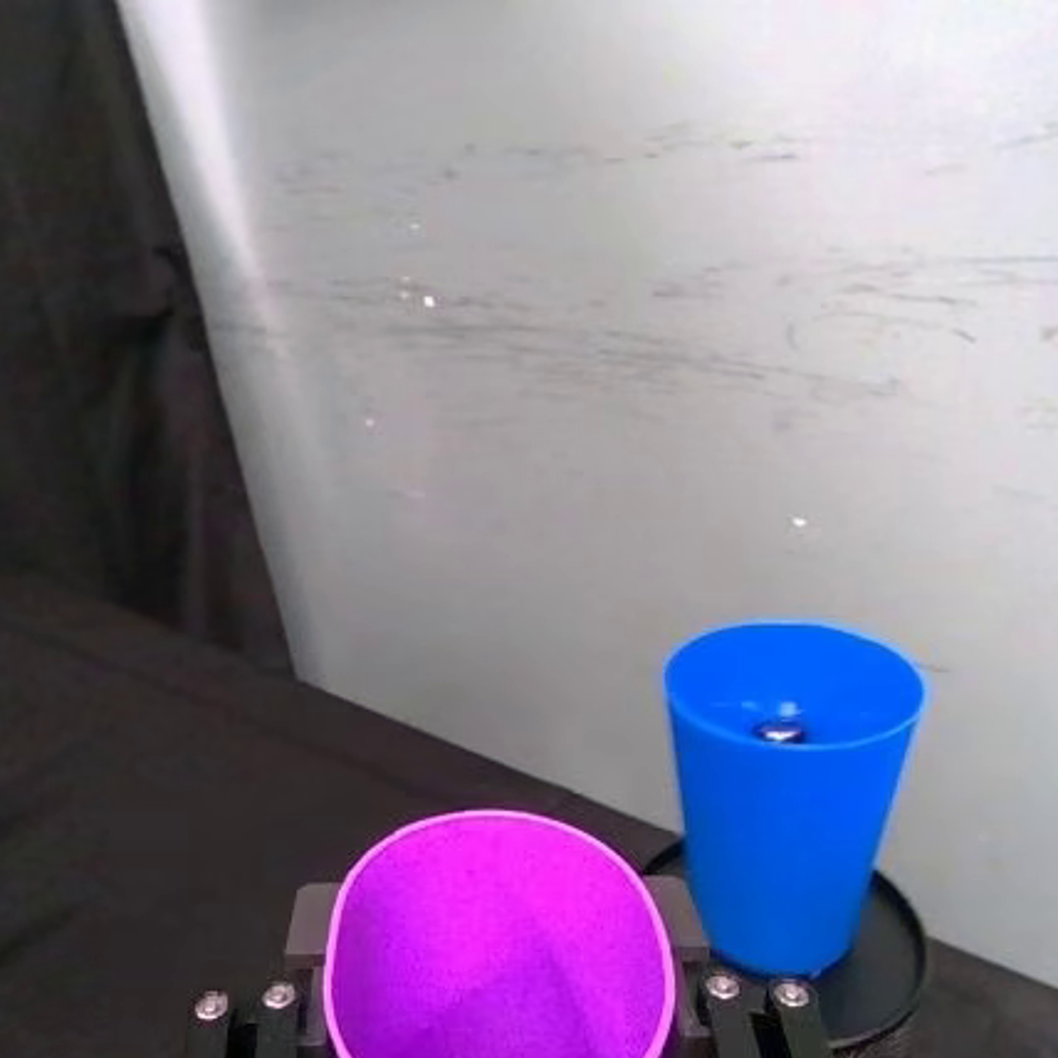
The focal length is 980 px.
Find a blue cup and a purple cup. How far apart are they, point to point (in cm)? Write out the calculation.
Blue cup: pixel (797, 715), depth ≈ 27.6 cm
Purple cup: pixel (500, 952), depth ≈ 16.8 cm
Offset across the image ≈ 9.7 cm
Depth offset = 27.6 - 16.8 = 10.8 cm
Straight-line distance = √(offset across the image² + depth offset²) = √(9.7² + 10.8²) = 14.5 cm
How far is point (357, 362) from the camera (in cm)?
88.5
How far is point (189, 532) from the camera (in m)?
0.952
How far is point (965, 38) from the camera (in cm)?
50.4
